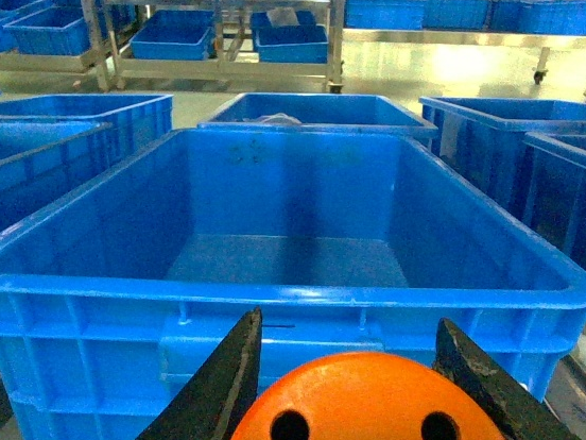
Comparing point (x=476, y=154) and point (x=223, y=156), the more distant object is point (x=476, y=154).
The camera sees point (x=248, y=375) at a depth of 76 millimeters.
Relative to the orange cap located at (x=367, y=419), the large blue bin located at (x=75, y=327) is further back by 137 millimeters.
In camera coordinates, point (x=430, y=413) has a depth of 66 millimeters.
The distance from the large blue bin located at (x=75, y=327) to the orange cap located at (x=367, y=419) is 179 millimeters.
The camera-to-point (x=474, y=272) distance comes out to 330 millimeters.
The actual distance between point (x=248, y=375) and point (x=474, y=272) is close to 294 millimeters.
